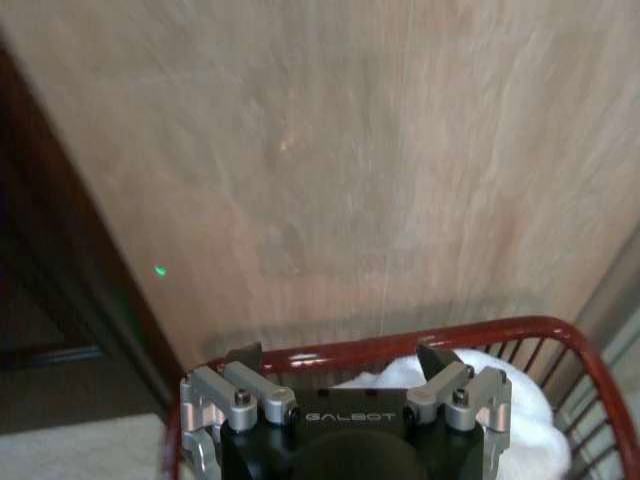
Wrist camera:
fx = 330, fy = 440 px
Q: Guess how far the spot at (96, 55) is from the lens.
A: about 8.6 inches
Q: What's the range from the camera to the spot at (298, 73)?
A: about 9.3 inches
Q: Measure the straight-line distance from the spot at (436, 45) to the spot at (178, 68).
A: about 7.2 inches
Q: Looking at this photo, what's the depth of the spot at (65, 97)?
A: about 9.2 inches
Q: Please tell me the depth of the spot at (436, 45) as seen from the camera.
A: about 9.1 inches
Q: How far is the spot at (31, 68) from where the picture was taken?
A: about 8.7 inches
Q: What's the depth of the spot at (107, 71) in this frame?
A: about 8.9 inches
